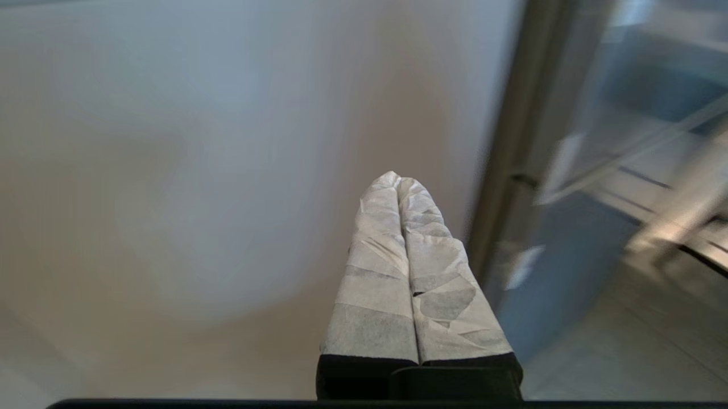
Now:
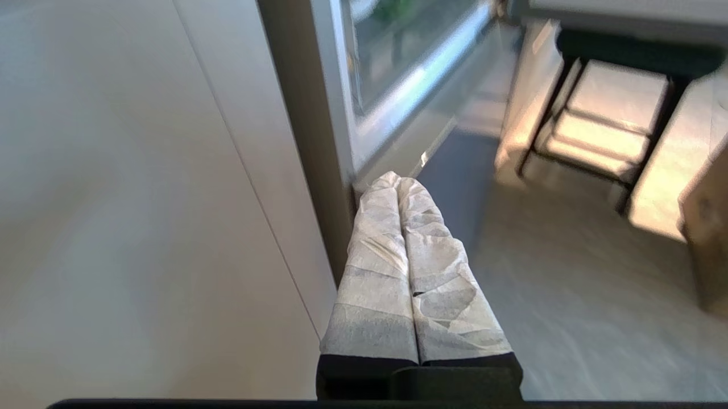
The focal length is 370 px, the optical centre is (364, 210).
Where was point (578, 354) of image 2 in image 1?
out of view
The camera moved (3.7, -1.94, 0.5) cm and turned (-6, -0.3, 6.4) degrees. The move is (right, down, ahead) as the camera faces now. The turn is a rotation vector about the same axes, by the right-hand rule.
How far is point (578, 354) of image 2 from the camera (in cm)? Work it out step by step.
Same point in image 1: out of view, so can't triangulate
Depth by eye ~ 104.1 cm
